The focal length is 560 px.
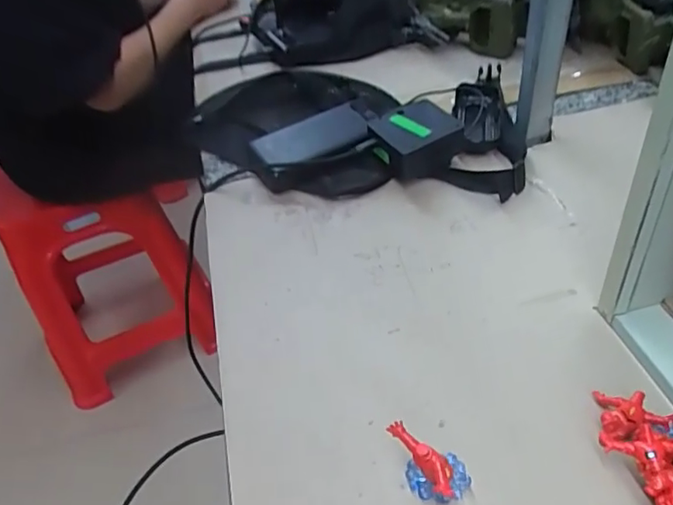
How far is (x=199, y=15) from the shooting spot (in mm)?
1092

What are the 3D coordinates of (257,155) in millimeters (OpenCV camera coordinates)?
(-81, -100, 603)

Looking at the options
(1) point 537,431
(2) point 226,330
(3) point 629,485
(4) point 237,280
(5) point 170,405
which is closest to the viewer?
(3) point 629,485

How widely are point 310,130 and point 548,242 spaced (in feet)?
0.956

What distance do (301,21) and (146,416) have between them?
932 mm

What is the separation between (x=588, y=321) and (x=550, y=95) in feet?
0.951

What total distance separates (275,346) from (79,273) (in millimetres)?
1243

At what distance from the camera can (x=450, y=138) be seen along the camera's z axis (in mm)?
572

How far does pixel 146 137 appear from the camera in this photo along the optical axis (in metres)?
0.968

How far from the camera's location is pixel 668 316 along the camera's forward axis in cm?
39.0

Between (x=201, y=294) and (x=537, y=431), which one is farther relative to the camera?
(x=201, y=294)

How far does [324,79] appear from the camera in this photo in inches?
27.50

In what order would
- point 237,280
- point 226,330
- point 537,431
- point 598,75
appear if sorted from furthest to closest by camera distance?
point 598,75 → point 237,280 → point 226,330 → point 537,431

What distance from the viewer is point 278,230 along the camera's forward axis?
54.6 centimetres

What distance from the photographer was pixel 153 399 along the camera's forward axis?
1.312m

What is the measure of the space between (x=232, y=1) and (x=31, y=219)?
54.7 cm

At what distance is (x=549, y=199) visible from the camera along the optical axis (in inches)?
20.98

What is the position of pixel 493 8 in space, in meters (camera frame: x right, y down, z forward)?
(0.208, -0.318, 0.742)

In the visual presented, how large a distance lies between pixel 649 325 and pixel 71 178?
998 mm

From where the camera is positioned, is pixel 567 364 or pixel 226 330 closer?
pixel 567 364

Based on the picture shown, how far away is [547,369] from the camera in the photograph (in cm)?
39.0

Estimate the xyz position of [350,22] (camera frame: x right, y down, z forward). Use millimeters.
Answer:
(23, -335, 845)
